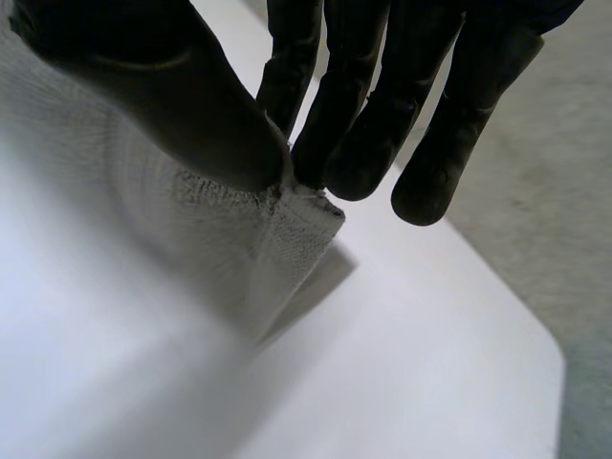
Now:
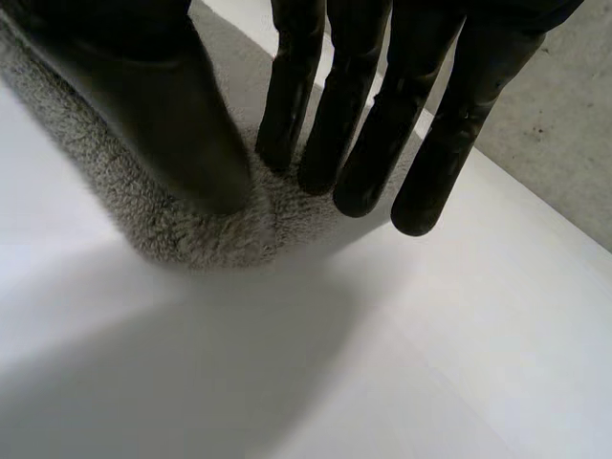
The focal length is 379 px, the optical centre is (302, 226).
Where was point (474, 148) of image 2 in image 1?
hidden
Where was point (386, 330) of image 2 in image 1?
[142, 310]
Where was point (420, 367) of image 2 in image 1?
[157, 333]
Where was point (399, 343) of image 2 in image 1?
[148, 318]
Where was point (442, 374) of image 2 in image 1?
[173, 338]
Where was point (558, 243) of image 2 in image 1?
[394, 234]
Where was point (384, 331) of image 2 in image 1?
[140, 310]
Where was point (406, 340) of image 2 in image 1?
[155, 316]
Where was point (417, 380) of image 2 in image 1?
[150, 341]
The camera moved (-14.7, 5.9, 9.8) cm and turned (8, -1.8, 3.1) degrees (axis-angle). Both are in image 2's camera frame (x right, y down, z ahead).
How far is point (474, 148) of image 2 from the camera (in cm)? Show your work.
Match in image 1: hidden, so can't triangulate
Depth by eye ≈ 63.3 cm
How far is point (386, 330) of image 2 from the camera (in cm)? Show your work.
Match in image 1: (142, 310)
Lens distortion: small
Corrected for the turn = (142, 310) rotated by (-8, 1.8, -3.1) degrees = (156, 375)
Disparity in x = 156 − 386 = -230 px
Pixels from centre = 156 − 302 = -146 px
Depth = (focal length × move right − pixels from centre × move ahead) / disparity = (379 × (-14.7) − (-146) × 9.8) / (-230) = (-5571.3 − (-1430.8)) / (-230) = -4140.5 / (-230) = 18.0 cm
